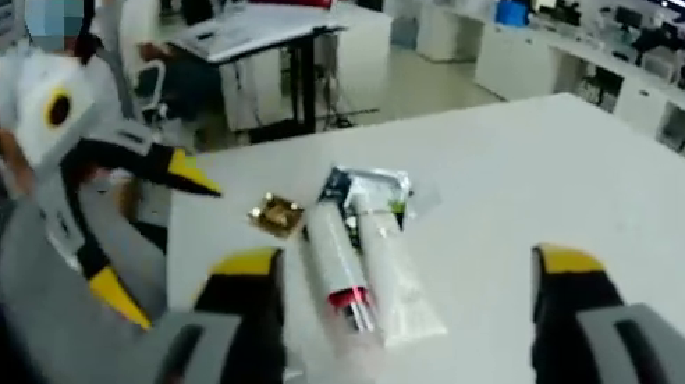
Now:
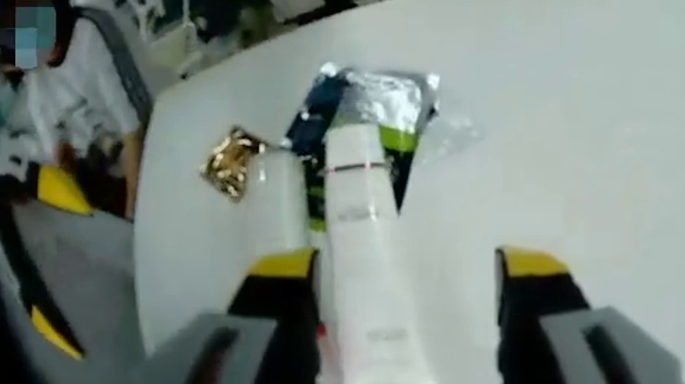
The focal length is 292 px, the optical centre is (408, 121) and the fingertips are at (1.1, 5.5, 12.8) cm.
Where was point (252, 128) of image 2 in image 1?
[283, 195]
